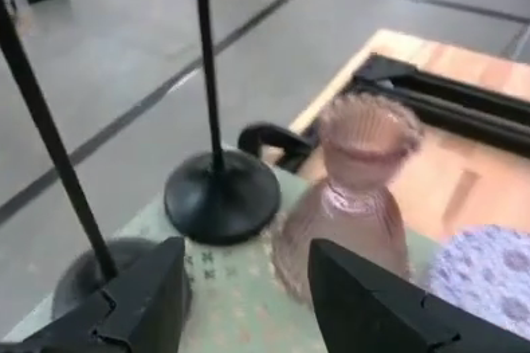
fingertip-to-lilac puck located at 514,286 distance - 11.7 centimeters.
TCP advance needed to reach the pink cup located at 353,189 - 13.1 centimeters.
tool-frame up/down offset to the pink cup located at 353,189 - Down 3.3 centimeters.
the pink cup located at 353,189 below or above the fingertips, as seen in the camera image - Above.
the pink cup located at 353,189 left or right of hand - Right.
